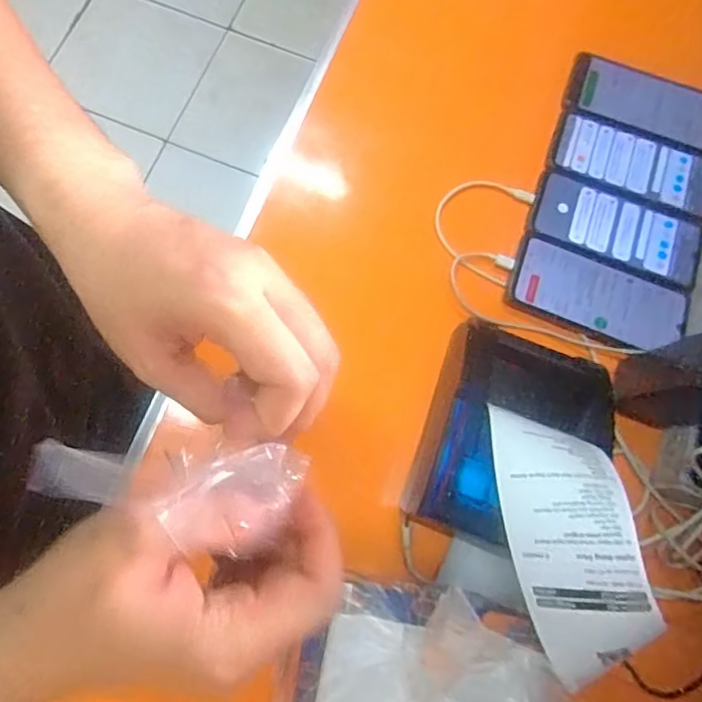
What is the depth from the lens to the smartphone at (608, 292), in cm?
54.7
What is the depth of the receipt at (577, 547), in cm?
38.3
